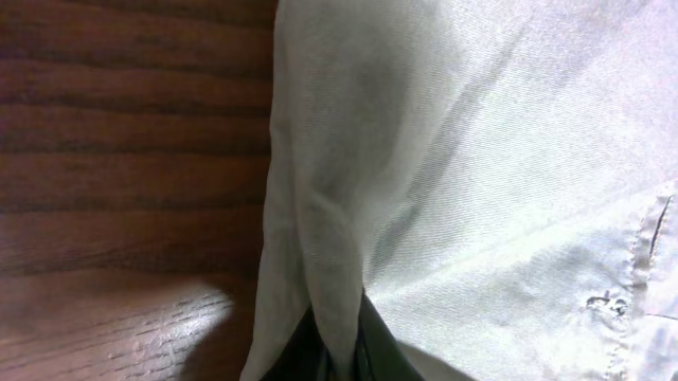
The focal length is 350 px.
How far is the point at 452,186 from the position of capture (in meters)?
0.117

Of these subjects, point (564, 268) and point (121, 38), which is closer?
point (121, 38)

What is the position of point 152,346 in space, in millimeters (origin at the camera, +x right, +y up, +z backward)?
(-54, -45, -98)

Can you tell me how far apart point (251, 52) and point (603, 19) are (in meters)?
0.132

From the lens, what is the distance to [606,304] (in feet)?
0.493

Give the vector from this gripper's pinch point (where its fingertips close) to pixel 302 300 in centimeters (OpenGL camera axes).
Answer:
(-1.0, 0.3, -0.2)

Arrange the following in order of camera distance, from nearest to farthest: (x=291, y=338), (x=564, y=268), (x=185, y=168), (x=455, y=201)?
(x=291, y=338), (x=185, y=168), (x=455, y=201), (x=564, y=268)

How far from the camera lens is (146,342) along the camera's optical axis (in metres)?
0.097

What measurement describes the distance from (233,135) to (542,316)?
139 millimetres

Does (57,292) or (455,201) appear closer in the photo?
(57,292)

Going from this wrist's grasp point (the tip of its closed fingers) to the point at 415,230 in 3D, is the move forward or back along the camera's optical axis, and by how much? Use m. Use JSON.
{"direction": "forward", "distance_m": 0.019}

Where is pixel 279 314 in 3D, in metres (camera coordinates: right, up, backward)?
(-0.019, -0.037, -0.103)

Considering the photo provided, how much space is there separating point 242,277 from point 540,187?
4.51 inches

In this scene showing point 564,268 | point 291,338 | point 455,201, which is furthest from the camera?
point 564,268

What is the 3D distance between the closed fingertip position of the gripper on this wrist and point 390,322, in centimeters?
3.1

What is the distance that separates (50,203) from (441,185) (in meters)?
0.109

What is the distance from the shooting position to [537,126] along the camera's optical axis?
5.01 inches

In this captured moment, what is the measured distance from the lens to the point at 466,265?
0.411ft

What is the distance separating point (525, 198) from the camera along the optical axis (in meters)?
0.131

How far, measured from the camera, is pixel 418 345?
0.408ft

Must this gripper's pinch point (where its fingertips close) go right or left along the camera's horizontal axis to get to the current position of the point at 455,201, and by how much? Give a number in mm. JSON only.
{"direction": "right", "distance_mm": 40}

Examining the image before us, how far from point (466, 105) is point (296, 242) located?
7.2 cm

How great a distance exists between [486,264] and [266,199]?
0.085m

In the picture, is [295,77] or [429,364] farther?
[429,364]

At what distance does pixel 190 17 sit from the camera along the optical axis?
3.30 inches

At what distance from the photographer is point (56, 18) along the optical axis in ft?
0.242

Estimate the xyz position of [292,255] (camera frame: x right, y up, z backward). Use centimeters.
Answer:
(-1.4, -1.9, -10.0)
